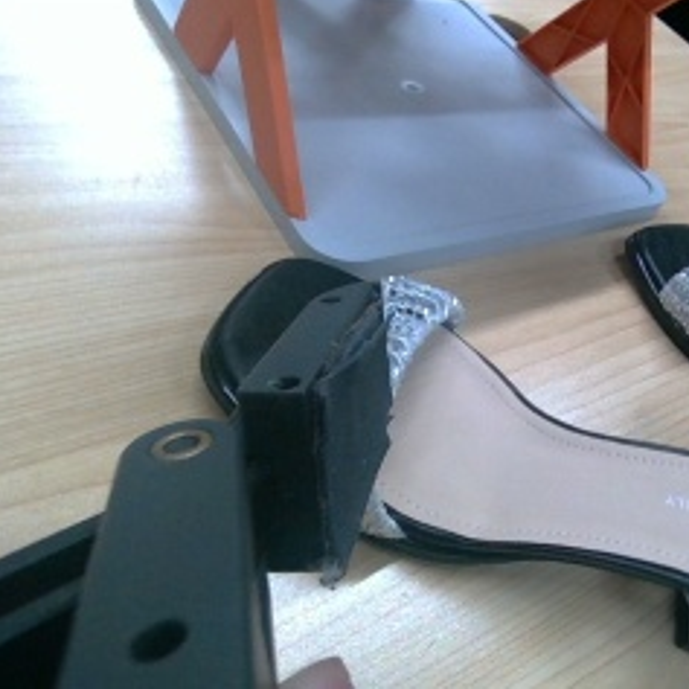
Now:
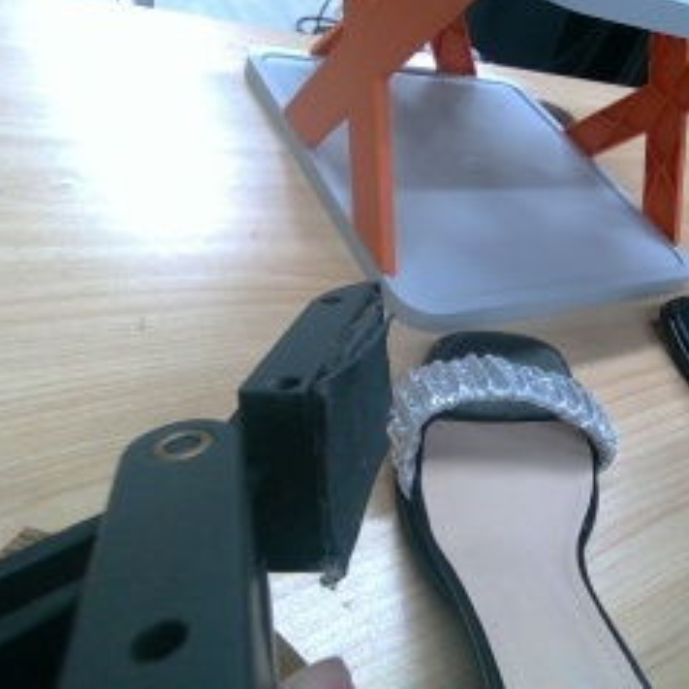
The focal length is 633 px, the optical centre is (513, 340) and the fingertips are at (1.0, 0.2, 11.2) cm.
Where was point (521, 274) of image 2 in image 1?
[463, 211]
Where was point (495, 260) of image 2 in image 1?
[432, 196]
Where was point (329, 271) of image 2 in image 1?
[230, 219]
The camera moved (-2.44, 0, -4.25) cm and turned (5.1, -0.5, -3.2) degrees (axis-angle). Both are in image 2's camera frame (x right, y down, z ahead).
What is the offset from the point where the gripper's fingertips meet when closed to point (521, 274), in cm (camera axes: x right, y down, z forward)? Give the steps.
Match in image 1: (463, 211)
Lens distortion: small
Without the rotation = (463, 211) rotated by (-5.1, 0.5, 3.2) degrees = (475, 266)
Disparity in x = 475 - 521 = -46 px
Pixels from centre = 475 - 513 = -38 px
Depth = (focal length * move right - pixels from centre * move ahead) / disparity = (633 * (-2.44) - (-38) * (-4.25)) / (-46) = (-1544.52 - 161.5) / (-46) = -1706.02 / (-46) = 37.1 cm
Right of the camera = (x - centre x) * depth / focal length = (521 - 513) * 37.1 / 633 = 0.5 cm
Down from the camera = (y - centre y) * depth / focal length = (274 - 340) * 37.1 / 633 = -3.9 cm
Offset = (right, down, depth) - fingertips = (0.5, -3.9, 37.1) - (1.0, 0.2, 11.2) = (-0.5, -4.1, 25.9) cm
Would closing now pinch that exact spot? no
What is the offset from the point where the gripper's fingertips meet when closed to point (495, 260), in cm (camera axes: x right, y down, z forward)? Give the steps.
Match in image 1: (432, 196)
Lens distortion: small
Without the rotation = (432, 196) rotated by (-5.1, 0.5, 3.2) degrees = (445, 250)
Disparity in x = 445 - 495 = -50 px
Pixels from centre = 445 - 513 = -68 px
Depth = (focal length * move right - pixels from centre * move ahead) / disparity = (633 * (-2.44) - (-68) * (-4.25)) / (-50) = (-1544.52 - 289) / (-50) = -1833.52 / (-50) = 36.7 cm
Right of the camera = (x - centre x) * depth / focal length = (495 - 513) * 36.7 / 633 = -1.0 cm
Down from the camera = (y - centre y) * depth / focal length = (260 - 340) * 36.7 / 633 = -4.6 cm
Offset = (right, down, depth) - fingertips = (-1.0, -4.6, 36.7) - (1.0, 0.2, 11.2) = (-2.0, -4.8, 25.5) cm
Would closing now pinch that exact spot? no
